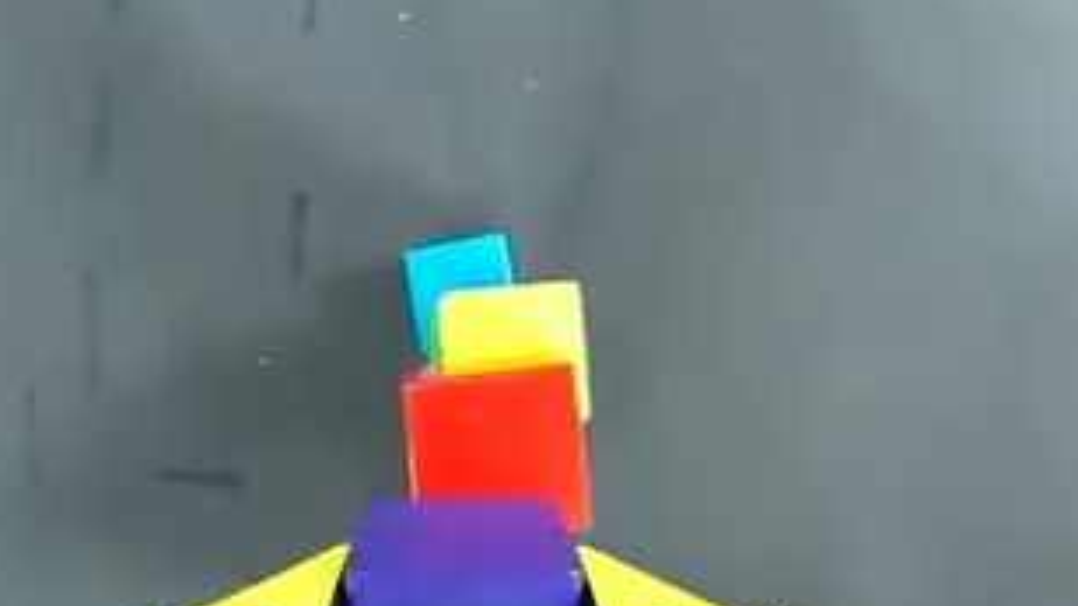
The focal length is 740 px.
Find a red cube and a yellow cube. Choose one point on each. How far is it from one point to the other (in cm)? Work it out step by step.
Red cube: at (484, 436), depth ≈ 12.7 cm
Yellow cube: at (491, 331), depth ≈ 15.6 cm
Gap in the image plane ≈ 1.7 cm
Depth gap = 15.6 − 12.7 = 2.9 cm
Total distance = √(gap in the image plane² + depth gap²) = √(1.7² + 2.9²) = 3.4 cm
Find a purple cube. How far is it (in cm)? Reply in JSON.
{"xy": [463, 586], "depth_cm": 8.4}
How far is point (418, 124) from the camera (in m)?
0.248
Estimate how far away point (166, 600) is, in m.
0.250
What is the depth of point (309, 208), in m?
0.250
